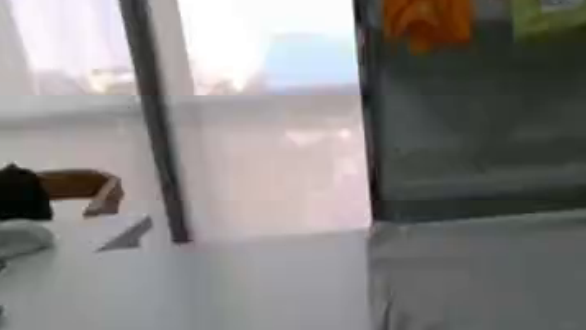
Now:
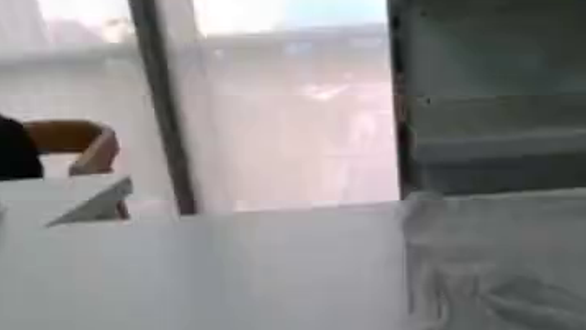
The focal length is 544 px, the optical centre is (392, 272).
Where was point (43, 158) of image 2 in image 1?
[54, 203]
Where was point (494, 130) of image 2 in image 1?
[453, 174]
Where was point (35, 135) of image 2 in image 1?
[47, 183]
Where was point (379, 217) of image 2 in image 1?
[351, 239]
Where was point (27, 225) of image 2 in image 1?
[79, 252]
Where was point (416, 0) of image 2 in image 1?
[384, 66]
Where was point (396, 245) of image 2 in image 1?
[361, 256]
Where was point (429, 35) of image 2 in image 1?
[397, 96]
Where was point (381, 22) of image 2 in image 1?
[357, 82]
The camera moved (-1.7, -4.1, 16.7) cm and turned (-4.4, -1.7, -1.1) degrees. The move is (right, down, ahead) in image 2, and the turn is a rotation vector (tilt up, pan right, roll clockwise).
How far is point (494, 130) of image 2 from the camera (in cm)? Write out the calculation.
In image 1: (453, 174)
Lens distortion: small
With the camera's turn undone = (453, 174) rotated by (4.4, 1.7, 1.1) degrees = (473, 131)
Shift in x = 473 - 494 = -21 px
Pixels from centre = 473 - 392 = 81 px
Depth = (focal length * move right - pixels from centre * move ahead) / shift = (544 * (-1.7) - 81 * 16.7) / (-21) = (-924.8 - 1352.7) / (-21) = -2277.5 / (-21) = 108.5 cm
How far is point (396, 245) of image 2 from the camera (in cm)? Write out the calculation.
In image 1: (361, 256)
Lens distortion: small
With the camera's turn undone = (361, 256) rotated by (4.4, 1.7, 1.1) degrees = (378, 214)
Shift in y = 214 - 245 = -31 px
Pixels from centre = 214 - 272 = -58 px
Depth = (focal length * move down - pixels from centre * move ahead) / shift = (544 * (-4.1) - (-58) * 16.7) / (-31) = (-2230.4 - (-968.6)) / (-31) = -1261.8 / (-31) = 40.7 cm
